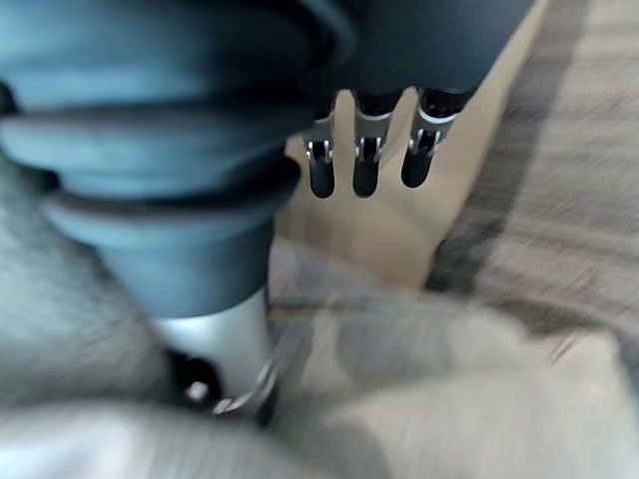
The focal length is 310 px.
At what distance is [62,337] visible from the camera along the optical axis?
0.082m

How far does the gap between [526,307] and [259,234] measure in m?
0.355

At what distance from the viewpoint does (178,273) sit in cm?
7.3

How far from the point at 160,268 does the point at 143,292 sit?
1.3 centimetres

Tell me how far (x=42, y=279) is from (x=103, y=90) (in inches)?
2.30

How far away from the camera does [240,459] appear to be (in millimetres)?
89

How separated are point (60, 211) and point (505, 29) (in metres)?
0.098

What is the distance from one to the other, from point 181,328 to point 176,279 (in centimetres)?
2.0

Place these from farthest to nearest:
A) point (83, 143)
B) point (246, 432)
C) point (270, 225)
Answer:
point (246, 432) → point (270, 225) → point (83, 143)

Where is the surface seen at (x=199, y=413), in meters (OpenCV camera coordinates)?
(-0.033, 0.049, 0.096)

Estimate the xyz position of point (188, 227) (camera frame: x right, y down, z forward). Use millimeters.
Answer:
(-24, -6, 63)

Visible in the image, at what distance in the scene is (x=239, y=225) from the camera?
66mm

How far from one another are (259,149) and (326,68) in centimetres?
2.3

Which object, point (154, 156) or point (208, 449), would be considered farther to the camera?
point (208, 449)

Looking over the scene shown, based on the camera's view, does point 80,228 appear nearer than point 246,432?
Yes

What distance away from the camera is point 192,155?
5.4 cm

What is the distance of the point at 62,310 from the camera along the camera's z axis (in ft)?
0.271

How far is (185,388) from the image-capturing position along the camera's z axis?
96 mm

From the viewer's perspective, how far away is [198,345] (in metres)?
0.091

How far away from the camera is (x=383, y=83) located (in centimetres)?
7.3

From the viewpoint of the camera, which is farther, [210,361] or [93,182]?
[210,361]

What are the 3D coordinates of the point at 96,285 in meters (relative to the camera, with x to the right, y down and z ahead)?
(-0.057, 0.008, 0.085)

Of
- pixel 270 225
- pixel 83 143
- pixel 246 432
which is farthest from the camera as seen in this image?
pixel 246 432
